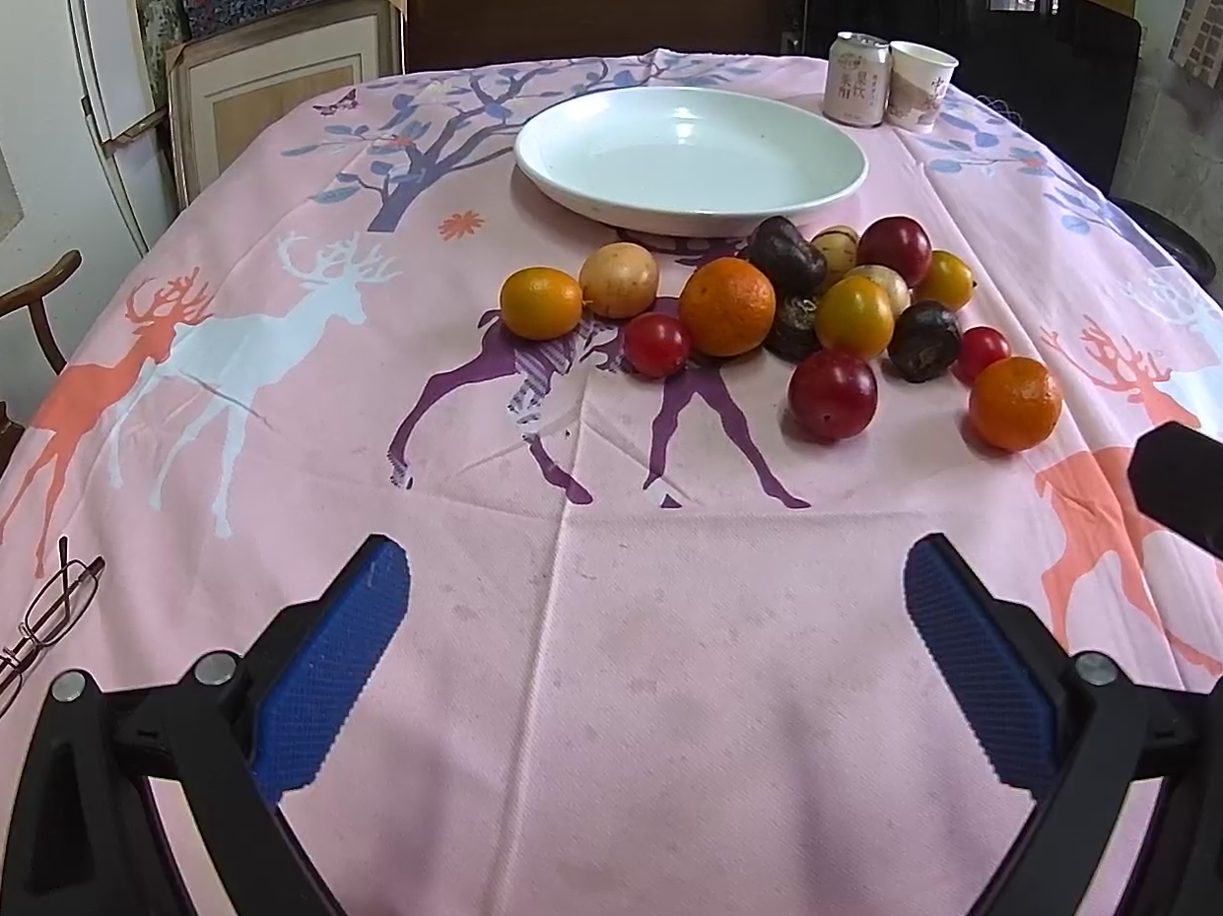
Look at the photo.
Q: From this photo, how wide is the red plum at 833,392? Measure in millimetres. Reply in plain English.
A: The red plum at 833,392 is approximately 39 mm in width.
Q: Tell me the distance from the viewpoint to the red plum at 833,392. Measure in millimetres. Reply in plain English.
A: The depth of the red plum at 833,392 is 240 mm.
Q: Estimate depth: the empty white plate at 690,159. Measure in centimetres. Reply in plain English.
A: The camera is separated from the empty white plate at 690,159 by 46 cm.
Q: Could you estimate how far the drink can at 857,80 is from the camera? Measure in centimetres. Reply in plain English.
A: The drink can at 857,80 sits 52 cm from the camera.
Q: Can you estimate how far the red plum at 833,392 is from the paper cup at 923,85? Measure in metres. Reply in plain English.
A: Measured in 3D, the distance from the paper cup at 923,85 to the red plum at 833,392 is 0.45 m.
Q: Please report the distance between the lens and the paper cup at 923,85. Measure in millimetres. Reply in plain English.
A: The estimated depth of the paper cup at 923,85 from the camera is 514 mm.
